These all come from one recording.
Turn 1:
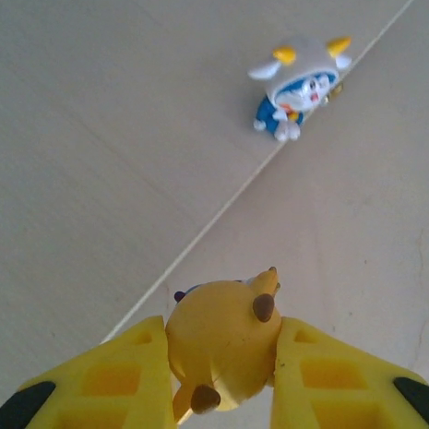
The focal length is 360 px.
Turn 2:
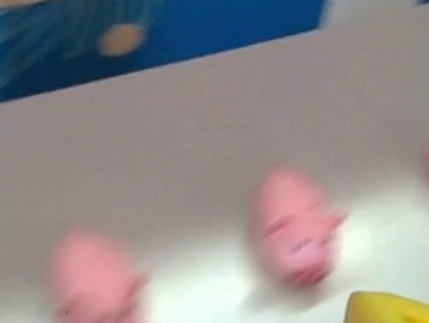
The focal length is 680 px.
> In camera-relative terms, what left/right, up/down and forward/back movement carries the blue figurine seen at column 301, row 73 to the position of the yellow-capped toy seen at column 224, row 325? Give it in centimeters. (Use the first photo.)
left: 2.9, down: 7.4 and back: 5.2
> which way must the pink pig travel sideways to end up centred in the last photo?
left
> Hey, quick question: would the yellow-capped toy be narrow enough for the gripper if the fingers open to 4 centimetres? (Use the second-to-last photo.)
yes
